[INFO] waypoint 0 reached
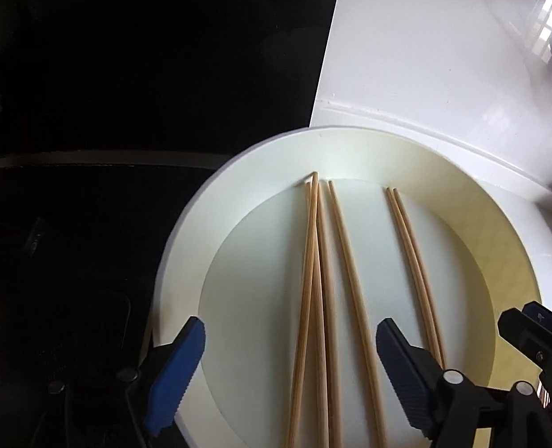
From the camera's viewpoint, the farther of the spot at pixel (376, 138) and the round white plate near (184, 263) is the spot at pixel (376, 138).
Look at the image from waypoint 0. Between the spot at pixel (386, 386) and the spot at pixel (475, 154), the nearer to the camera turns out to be the spot at pixel (386, 386).
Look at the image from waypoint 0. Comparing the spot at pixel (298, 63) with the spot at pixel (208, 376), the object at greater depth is the spot at pixel (298, 63).
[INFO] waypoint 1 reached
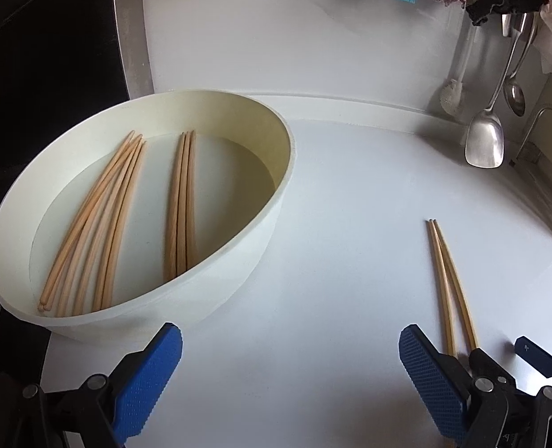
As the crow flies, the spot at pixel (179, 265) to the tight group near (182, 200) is 6.8cm.
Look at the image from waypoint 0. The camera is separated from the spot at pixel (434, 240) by 22.6cm.
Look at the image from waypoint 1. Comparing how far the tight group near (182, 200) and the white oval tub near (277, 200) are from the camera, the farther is the tight group.
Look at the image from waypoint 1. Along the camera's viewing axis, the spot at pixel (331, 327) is 18.4cm out.
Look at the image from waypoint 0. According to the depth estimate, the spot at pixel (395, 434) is 13.7cm from the camera.
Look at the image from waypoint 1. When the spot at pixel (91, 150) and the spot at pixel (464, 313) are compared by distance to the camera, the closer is the spot at pixel (464, 313).
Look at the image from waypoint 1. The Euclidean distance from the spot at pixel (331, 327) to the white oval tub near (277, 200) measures 10.0cm.
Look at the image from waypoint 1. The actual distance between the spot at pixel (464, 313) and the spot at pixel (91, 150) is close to 44.2cm.
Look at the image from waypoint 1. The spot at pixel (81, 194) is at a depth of 24.7cm.
